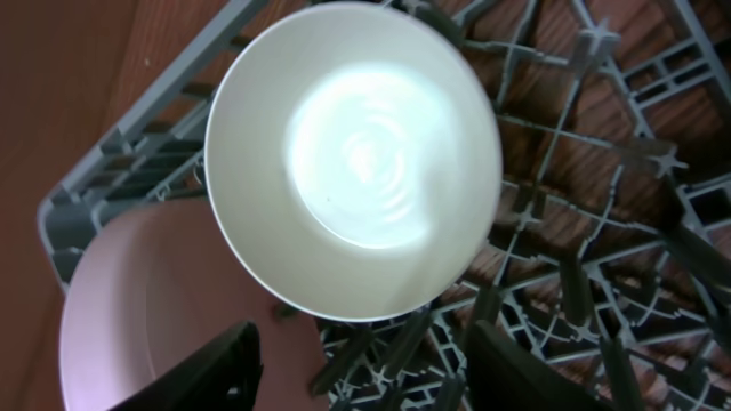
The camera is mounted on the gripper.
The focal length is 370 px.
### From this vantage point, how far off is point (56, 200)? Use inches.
approx. 12.2 in

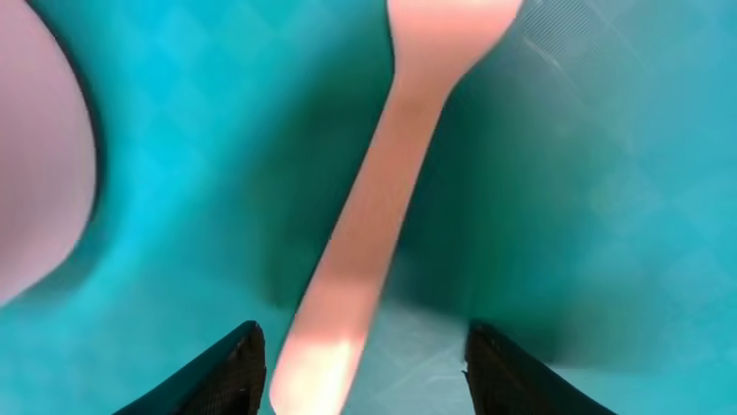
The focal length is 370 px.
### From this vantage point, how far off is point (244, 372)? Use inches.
approx. 3.2 in

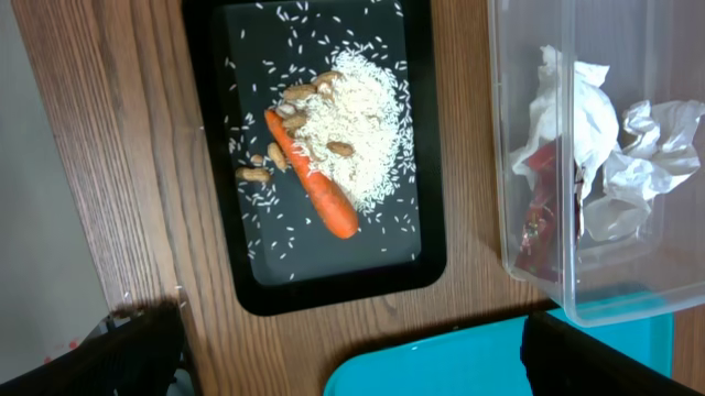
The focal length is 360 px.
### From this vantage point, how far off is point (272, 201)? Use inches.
approx. 12.6 in

